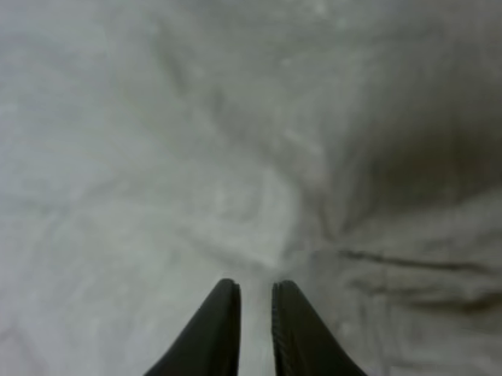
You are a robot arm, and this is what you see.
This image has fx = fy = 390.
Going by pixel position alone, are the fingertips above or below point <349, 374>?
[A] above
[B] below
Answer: A
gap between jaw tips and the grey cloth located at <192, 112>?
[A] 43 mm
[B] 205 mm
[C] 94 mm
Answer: C
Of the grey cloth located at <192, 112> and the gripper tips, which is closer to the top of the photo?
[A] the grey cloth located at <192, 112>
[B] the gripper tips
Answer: A
